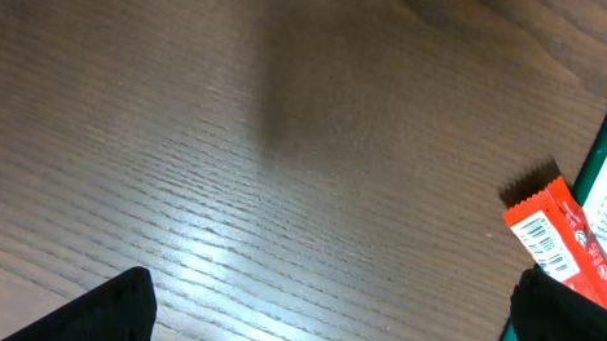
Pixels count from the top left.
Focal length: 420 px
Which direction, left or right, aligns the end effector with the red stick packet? right
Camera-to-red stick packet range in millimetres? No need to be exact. 190 millimetres
